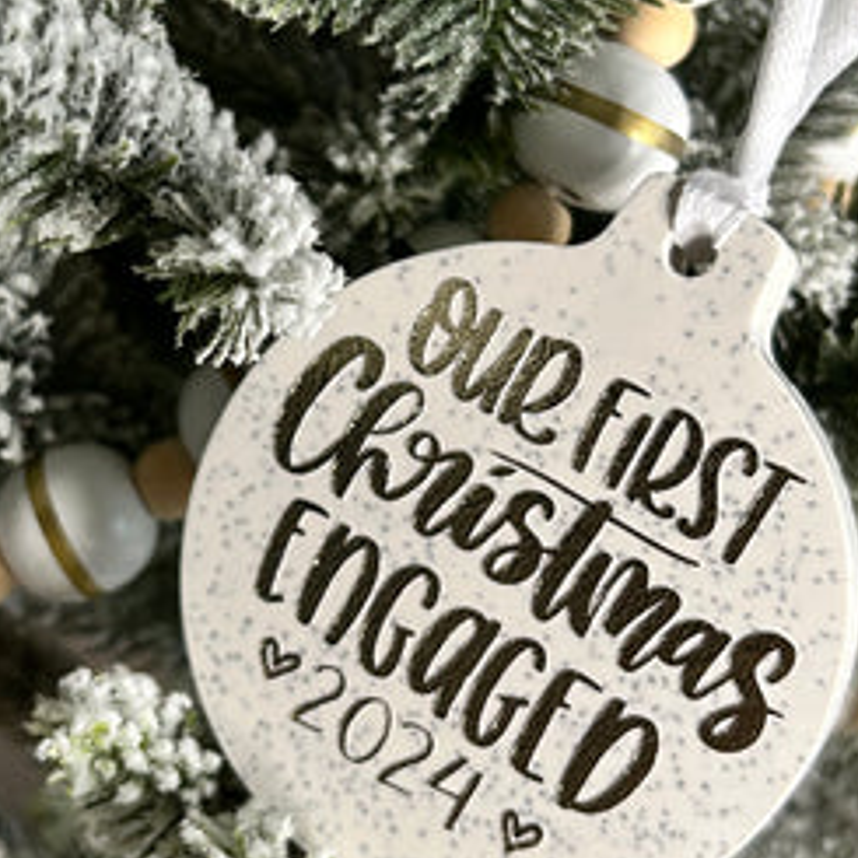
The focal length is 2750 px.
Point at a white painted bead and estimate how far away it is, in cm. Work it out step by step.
Location: (604, 127)
Opposite edges: (527, 173), (677, 82)
Size in pixels = √((677 − 527)² + (173 − 82)²) = 175 px
Actual size ≈ 2.1 cm
Distance from the camera = focal length × actual size ÷ size in pixels = 2750 × 2.1 ÷ 175 = 33.0 cm
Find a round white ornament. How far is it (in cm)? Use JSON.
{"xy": [527, 572], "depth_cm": 31.7}
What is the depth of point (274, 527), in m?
0.325
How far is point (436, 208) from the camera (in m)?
0.360
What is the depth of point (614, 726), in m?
0.317
